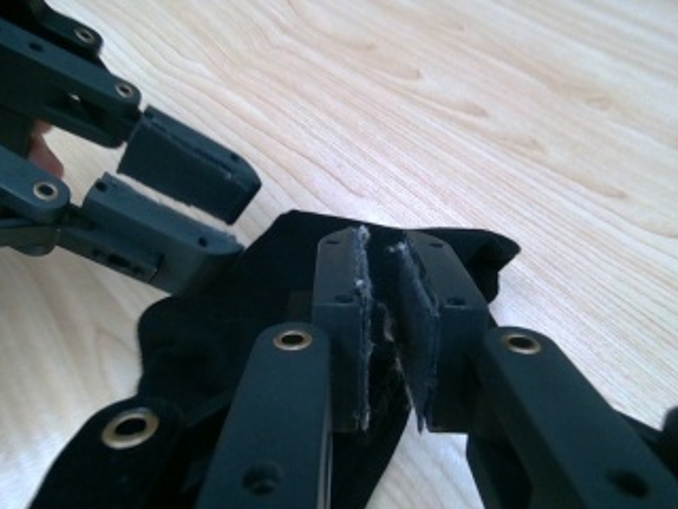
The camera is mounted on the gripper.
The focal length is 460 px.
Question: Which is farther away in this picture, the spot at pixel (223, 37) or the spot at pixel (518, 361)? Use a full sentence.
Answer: Of the spot at pixel (223, 37) and the spot at pixel (518, 361), the camera is farther from the spot at pixel (223, 37).

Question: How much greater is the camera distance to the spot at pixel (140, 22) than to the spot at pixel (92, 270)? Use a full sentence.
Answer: Relative to the spot at pixel (92, 270), the spot at pixel (140, 22) is further back by 11.9 centimetres.

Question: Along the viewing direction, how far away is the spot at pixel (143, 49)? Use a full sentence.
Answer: The image puts the spot at pixel (143, 49) at a depth of 30.1 centimetres.

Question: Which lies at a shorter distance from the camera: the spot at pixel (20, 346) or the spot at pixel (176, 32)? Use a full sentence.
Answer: Of the spot at pixel (176, 32) and the spot at pixel (20, 346), the one nearer the lens is the spot at pixel (20, 346).

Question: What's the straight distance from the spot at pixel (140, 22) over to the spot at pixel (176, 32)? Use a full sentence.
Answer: The segment joining the spot at pixel (140, 22) and the spot at pixel (176, 32) has a length of 3.2 centimetres.

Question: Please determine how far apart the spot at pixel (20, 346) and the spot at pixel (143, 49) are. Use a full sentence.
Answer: The direct distance between the spot at pixel (20, 346) and the spot at pixel (143, 49) works out to 20.8 centimetres.

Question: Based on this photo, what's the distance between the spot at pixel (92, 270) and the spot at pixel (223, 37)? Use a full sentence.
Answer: The real-world distance between the spot at pixel (92, 270) and the spot at pixel (223, 37) is approximately 18.8 centimetres.

